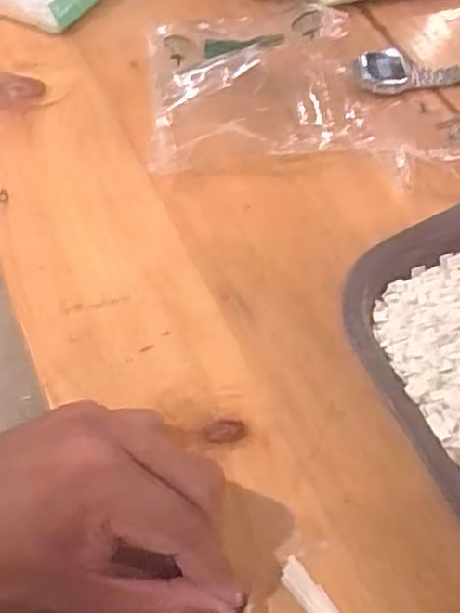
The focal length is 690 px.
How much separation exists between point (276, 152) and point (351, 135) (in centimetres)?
5.5

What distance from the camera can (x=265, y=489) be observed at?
0.311 m

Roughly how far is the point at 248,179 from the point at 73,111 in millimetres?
128

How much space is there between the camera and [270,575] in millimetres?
292

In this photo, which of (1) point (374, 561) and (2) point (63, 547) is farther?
(1) point (374, 561)

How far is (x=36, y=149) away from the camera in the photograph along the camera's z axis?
1.420 feet

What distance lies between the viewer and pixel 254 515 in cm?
30.4

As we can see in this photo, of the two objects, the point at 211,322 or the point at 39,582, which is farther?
the point at 211,322

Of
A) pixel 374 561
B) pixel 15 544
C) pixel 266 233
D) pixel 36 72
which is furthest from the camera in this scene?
pixel 36 72

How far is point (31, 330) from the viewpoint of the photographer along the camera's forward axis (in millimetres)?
357

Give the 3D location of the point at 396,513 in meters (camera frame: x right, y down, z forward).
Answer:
(0.074, 0.093, 0.313)

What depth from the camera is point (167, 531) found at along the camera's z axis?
0.834 ft

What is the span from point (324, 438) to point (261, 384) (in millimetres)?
41

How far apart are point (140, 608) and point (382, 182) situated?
278 mm

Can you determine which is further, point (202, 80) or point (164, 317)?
point (202, 80)

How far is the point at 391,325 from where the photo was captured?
34.7cm

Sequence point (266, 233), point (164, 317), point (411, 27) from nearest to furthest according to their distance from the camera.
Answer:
point (164, 317) → point (266, 233) → point (411, 27)

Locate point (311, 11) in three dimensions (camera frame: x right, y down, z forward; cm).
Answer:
(5.1, -18.6, 43.7)

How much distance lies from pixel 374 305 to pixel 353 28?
235 millimetres

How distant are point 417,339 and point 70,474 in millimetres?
183

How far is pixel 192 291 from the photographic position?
0.370 metres

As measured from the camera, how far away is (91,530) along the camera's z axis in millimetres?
239

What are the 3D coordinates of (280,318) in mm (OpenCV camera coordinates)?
(26, 6, 368)
